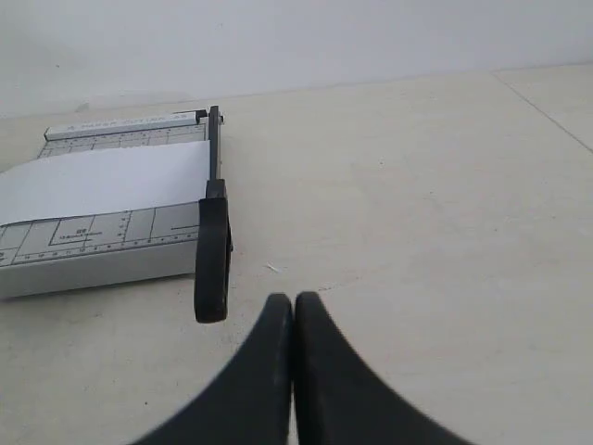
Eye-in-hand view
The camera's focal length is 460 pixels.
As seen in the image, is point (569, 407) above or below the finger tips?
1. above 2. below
2. below
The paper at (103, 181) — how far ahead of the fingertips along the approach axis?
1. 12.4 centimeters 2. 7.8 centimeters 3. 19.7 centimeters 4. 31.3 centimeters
4. 31.3 centimeters
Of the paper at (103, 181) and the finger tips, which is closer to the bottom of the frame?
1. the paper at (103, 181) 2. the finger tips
2. the finger tips
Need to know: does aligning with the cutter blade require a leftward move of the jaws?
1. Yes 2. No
1. Yes
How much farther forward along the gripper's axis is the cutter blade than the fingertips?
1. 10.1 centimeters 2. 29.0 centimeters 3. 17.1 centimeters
3. 17.1 centimeters
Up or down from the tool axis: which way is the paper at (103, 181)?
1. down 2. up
1. down
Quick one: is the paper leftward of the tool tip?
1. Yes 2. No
1. Yes
